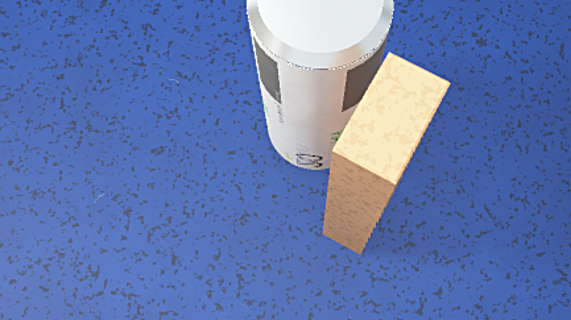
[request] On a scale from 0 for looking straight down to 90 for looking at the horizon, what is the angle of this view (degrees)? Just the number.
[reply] 17
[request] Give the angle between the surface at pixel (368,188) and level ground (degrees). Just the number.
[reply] 90
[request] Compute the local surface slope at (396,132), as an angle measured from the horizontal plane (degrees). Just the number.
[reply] 0
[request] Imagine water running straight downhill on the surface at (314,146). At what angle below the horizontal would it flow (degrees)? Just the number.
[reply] 90
